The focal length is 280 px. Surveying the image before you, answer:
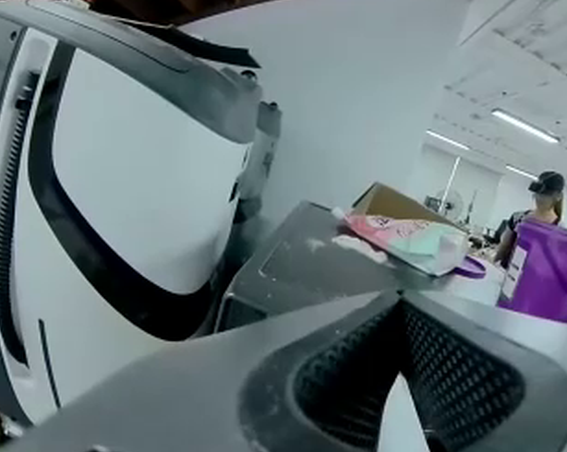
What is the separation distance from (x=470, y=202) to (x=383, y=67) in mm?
4173

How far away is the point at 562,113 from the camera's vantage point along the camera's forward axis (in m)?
1.998

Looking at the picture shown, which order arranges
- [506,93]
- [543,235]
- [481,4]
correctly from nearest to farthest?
[543,235] → [481,4] → [506,93]

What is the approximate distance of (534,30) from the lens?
1.205 metres

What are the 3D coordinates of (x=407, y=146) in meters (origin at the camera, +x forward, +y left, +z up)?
(1.445, -0.690, 0.443)

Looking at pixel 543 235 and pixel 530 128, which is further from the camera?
pixel 530 128

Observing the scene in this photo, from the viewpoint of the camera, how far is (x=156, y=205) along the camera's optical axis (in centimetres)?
45.0

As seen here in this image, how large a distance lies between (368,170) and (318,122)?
0.391 m

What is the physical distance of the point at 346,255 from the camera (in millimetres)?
466

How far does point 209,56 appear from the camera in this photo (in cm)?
56.0

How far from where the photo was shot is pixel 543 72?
1.567m

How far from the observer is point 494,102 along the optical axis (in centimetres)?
268.0

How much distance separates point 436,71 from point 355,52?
51.2cm

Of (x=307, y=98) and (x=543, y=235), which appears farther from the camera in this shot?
(x=307, y=98)

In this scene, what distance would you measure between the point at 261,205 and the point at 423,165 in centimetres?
397.1

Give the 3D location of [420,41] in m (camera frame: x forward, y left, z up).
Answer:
(1.245, -0.732, 1.068)

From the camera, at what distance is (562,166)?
3137 millimetres

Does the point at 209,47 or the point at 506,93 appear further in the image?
the point at 506,93

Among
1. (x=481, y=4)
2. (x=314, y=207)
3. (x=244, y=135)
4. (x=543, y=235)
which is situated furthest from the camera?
(x=481, y=4)

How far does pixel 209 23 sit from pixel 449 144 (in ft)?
14.036

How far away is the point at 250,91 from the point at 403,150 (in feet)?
3.871

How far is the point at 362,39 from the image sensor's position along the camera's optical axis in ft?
4.256

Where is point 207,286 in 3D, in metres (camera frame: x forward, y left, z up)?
(0.646, 0.163, -0.131)
